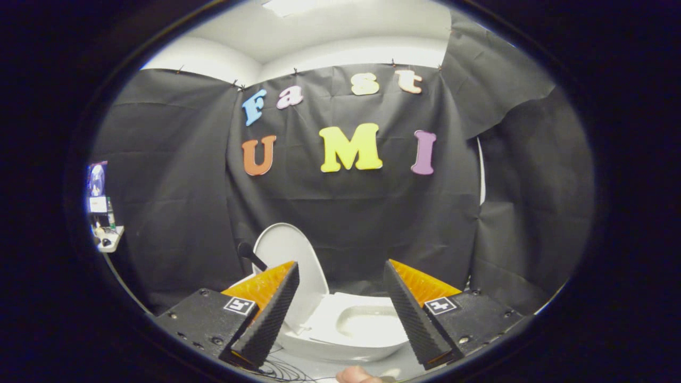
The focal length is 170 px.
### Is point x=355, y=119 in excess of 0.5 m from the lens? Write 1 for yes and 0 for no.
1

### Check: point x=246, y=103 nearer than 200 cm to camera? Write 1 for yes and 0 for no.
1

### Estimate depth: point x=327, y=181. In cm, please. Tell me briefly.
The distance between the lens and point x=327, y=181 is 115.4 cm.

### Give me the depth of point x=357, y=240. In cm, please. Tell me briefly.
The range from the camera to point x=357, y=240 is 115.2 cm.

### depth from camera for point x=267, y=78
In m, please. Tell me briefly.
The distance between the lens and point x=267, y=78 is 1.144 m.

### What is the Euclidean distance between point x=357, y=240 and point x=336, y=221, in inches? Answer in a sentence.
The vector from point x=357, y=240 to point x=336, y=221 has a length of 8.3 in.

